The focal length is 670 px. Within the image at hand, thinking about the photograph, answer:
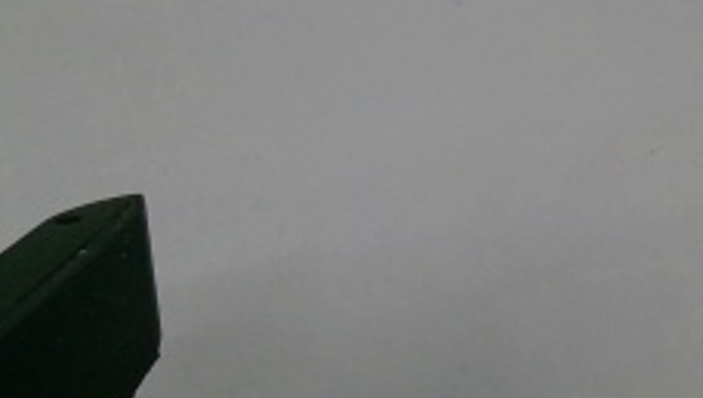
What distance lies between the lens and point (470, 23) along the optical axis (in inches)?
8.17

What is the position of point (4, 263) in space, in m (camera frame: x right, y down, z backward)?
(-0.038, 0.007, -0.077)

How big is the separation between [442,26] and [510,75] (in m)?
0.028

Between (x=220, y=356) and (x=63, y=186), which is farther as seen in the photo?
(x=63, y=186)

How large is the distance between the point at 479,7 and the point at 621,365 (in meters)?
0.123

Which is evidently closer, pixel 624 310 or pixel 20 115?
pixel 624 310

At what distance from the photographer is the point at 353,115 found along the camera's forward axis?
0.181 meters

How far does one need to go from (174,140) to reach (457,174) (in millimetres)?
72

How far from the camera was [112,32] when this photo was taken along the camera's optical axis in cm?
19.6

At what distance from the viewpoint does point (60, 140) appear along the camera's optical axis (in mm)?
170

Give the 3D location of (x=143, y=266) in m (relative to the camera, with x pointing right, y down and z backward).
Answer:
(-0.027, 0.009, -0.091)

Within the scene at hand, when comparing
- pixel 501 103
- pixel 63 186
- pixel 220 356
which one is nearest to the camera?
pixel 220 356

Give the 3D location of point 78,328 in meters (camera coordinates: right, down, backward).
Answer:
(-0.030, 0.015, -0.077)

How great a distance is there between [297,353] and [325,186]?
0.044 metres

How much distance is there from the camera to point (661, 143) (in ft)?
0.592

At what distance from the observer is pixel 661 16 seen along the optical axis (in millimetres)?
216

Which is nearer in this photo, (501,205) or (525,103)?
(501,205)

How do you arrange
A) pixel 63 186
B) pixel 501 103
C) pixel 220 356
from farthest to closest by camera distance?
pixel 501 103 → pixel 63 186 → pixel 220 356

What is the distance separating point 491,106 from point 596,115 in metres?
0.030

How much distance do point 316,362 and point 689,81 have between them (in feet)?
0.470

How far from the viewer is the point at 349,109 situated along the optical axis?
0.182 m

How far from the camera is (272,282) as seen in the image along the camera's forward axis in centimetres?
14.8

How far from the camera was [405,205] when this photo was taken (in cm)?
16.3
